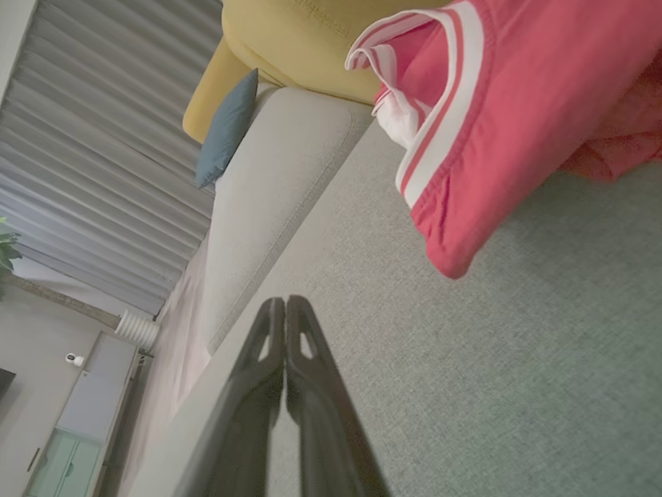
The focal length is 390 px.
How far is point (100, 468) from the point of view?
2.071 m

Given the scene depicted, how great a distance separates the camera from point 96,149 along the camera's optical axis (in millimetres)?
3414

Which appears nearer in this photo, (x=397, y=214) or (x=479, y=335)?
(x=479, y=335)

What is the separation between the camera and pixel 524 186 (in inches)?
6.07

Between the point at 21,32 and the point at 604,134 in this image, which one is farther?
the point at 21,32

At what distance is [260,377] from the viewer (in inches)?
2.88

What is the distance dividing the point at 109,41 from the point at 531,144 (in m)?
3.928

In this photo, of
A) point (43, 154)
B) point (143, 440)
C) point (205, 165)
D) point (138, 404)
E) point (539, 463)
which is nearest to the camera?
point (539, 463)

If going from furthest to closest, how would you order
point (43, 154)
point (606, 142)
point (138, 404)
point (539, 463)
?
point (43, 154) → point (138, 404) → point (606, 142) → point (539, 463)

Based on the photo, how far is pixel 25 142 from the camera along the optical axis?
3241mm

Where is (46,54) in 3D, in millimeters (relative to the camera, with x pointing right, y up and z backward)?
(-2348, 1619, -3068)

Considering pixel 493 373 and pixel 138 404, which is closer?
pixel 493 373

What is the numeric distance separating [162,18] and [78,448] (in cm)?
327.7

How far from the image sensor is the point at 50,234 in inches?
140.93

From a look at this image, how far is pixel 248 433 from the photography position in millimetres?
63

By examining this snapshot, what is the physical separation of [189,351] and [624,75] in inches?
92.10

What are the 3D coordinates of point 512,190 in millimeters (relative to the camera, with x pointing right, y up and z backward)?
(66, 21, -155)

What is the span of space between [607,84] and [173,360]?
2.684m

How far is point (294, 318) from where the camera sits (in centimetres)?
9.2

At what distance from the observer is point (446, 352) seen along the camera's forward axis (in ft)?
0.651

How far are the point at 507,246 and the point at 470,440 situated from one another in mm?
92

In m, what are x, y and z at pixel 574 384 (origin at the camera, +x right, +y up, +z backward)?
(0.090, -0.050, -0.152)

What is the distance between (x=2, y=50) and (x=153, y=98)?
121.6 centimetres
